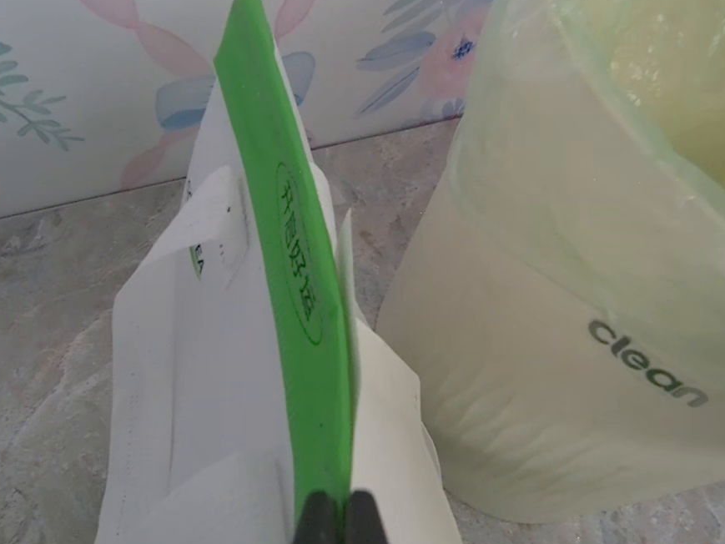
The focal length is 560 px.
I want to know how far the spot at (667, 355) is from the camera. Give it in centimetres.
Approximately 22.2 cm.

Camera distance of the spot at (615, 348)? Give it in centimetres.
Approximately 24.1 cm.

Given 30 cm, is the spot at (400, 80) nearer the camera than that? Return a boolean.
False

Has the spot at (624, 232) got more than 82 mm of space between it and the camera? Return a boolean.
True

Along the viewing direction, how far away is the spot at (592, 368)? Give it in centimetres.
Approximately 25.6 cm.

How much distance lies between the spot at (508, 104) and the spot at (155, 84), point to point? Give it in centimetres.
Approximately 30.6 cm.

